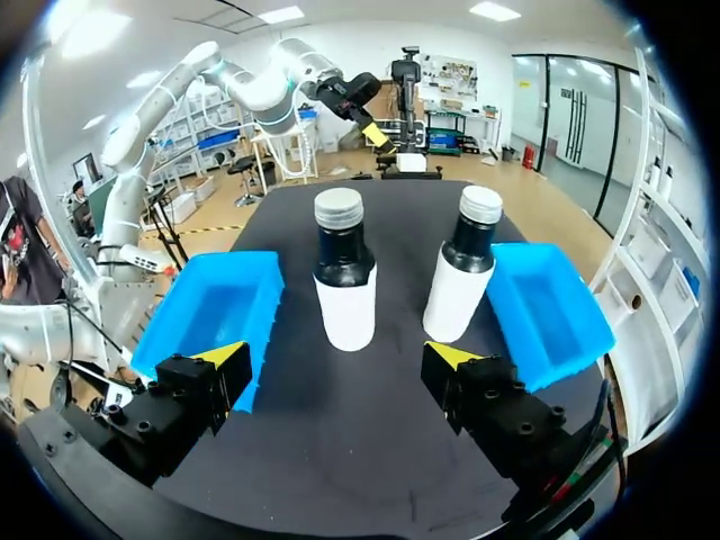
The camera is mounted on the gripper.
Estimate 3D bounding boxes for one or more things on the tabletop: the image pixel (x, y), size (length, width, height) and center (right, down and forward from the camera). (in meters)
1. black bottle: [345, 269]; [0.047, 0.046, 0.197]; [-0.011, 0.026, 0.238] m

